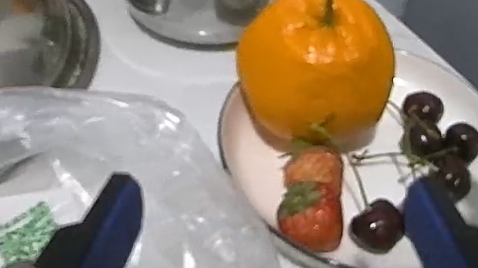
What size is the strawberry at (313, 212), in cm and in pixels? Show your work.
Actual size ≈ 3.1 cm
Edge pixels: (300, 245), (325, 185)
Apparent size = sqrt((325 - 300)^2 + (245 - 185)^2) = 65 px
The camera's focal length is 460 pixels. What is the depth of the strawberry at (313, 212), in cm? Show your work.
Depth = focal length * actual size / apparent size = 460 * 3.1 / 65 = 21.9 cm
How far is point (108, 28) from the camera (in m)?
0.382
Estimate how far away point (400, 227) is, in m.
0.221
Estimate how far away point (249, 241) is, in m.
0.194
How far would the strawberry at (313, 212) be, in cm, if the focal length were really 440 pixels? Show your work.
Depth = focal length * actual size / apparent size = 440 * 3.1 / 65 = 21.0 cm
